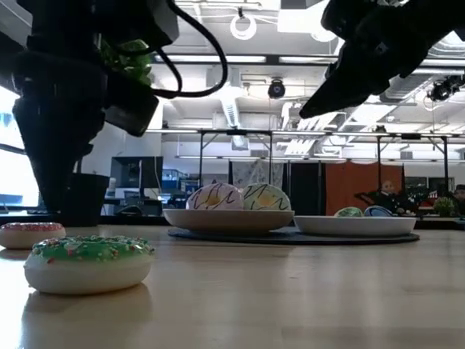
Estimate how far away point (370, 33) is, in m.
0.339
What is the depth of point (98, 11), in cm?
28.3
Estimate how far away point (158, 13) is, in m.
0.285
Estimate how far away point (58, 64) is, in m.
0.218
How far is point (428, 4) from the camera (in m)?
0.340
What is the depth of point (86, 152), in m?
0.329
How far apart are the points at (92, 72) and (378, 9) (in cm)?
23.4
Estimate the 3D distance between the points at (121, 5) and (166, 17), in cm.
3.9
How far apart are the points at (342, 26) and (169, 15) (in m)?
0.191
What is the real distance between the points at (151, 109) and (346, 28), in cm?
23.3
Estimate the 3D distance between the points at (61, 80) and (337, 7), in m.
0.274
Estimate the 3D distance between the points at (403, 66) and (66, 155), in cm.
29.4
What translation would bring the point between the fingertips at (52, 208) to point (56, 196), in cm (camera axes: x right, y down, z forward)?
1.0, -1.1, -1.0
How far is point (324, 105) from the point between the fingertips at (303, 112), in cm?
3.1
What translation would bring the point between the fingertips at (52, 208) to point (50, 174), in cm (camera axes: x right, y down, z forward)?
0.7, -2.9, -1.3
